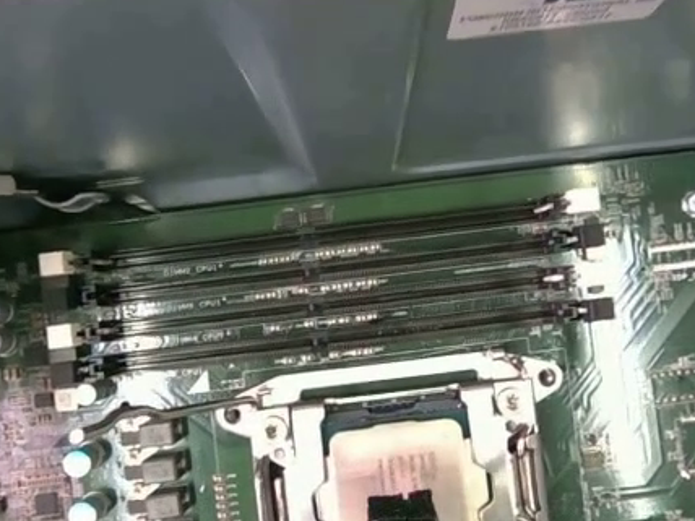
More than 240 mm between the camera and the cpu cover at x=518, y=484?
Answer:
No
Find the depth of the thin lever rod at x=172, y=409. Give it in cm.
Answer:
19.1 cm
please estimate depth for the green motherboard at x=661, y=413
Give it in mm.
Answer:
190 mm
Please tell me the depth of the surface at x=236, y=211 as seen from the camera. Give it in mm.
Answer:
196 mm
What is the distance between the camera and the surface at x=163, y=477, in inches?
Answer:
7.3 in
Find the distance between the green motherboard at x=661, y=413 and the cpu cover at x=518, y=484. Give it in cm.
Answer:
4.9 cm
